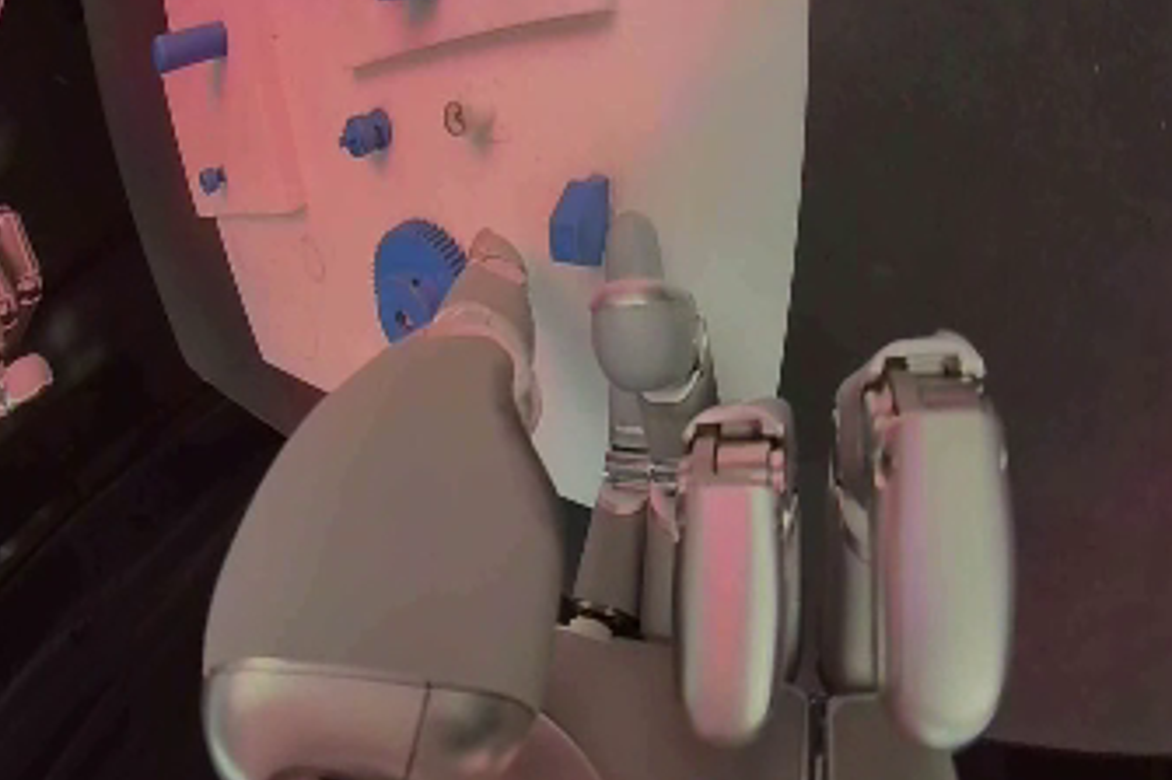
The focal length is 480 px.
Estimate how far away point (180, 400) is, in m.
0.880
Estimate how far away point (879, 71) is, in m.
0.097
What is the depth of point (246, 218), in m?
0.271
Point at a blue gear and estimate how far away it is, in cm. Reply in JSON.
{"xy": [418, 260], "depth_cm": 18.7}
